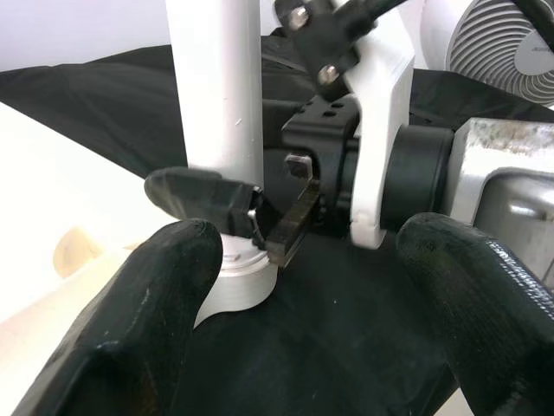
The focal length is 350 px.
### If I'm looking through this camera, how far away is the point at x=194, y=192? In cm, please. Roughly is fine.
15

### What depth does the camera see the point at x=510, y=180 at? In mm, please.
104

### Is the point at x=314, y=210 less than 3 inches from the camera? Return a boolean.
false

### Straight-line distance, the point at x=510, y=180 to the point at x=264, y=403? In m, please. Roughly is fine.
0.14

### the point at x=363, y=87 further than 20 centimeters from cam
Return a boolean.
false

